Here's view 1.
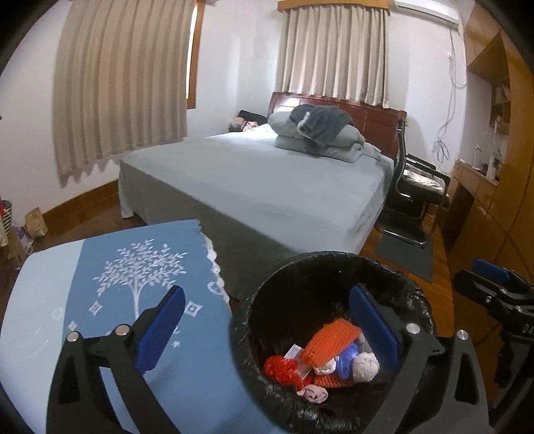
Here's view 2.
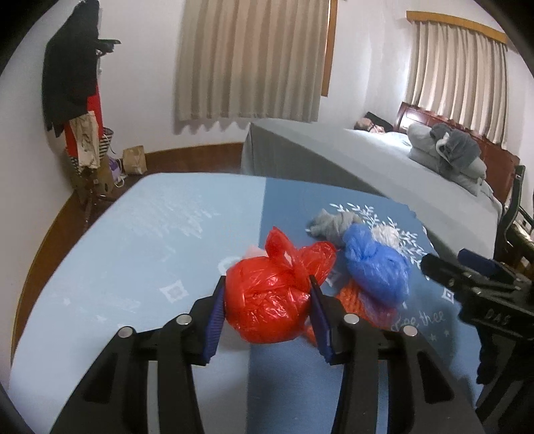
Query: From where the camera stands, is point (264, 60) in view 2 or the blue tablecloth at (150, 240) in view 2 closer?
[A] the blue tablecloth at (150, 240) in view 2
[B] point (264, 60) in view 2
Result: [A]
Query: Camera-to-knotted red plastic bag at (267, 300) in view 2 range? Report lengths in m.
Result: 0.1 m
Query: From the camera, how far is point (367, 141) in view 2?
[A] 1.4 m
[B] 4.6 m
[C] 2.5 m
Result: [A]
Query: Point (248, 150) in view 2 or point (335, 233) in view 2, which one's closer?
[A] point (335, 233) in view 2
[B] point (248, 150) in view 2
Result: [A]
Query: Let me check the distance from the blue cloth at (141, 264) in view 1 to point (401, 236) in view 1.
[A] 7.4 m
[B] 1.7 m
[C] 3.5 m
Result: [B]
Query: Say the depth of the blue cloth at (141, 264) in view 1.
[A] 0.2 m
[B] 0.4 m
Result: [B]
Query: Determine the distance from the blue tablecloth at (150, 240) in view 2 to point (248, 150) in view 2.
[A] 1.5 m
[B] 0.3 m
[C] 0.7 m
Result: [A]
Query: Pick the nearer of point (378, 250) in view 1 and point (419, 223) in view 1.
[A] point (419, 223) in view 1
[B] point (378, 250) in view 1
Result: [B]
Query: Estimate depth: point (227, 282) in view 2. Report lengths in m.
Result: 0.1 m
